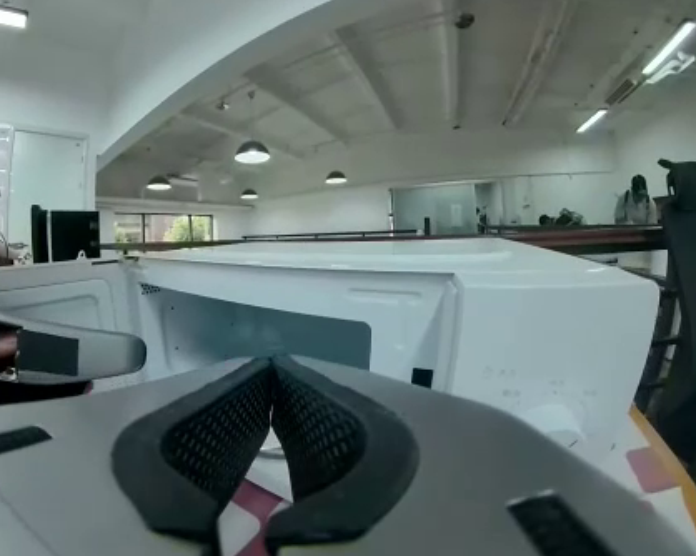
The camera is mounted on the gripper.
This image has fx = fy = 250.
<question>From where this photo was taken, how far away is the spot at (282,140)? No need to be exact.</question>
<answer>15 ft or so.</answer>
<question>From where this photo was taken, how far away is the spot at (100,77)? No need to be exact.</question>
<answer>5 ft or so.</answer>
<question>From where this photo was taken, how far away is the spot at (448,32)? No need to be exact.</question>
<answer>7 ft or so.</answer>
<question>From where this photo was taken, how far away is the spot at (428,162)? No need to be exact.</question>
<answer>17 ft or so.</answer>
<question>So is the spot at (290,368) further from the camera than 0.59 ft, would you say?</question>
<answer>No</answer>
